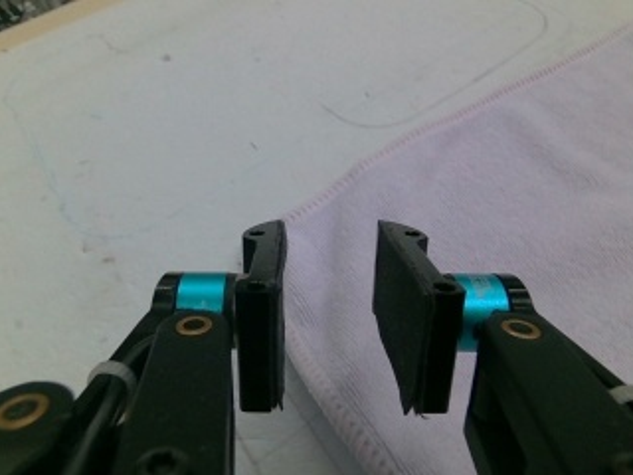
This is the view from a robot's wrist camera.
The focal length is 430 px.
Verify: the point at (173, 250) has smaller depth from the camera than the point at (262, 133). Yep.
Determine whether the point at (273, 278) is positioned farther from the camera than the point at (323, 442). Nope.
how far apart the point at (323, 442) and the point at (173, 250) 0.095 m.
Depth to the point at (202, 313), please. 0.073 m.
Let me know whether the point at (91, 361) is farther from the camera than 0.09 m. Yep.
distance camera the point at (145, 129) 0.218 m.
